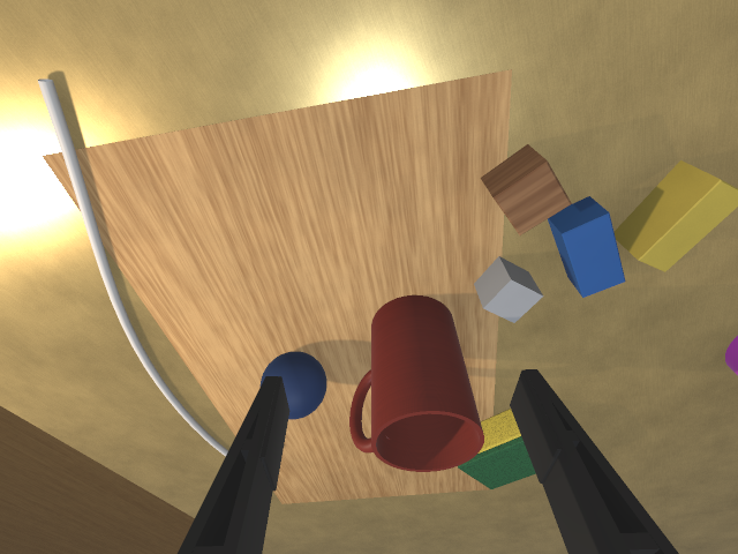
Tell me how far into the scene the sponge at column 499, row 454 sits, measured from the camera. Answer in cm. 36.6
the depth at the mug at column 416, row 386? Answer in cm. 22.5
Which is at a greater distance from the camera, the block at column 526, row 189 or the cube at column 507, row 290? cube
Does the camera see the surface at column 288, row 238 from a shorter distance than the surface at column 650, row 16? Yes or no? No.
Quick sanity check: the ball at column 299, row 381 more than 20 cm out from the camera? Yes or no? Yes.
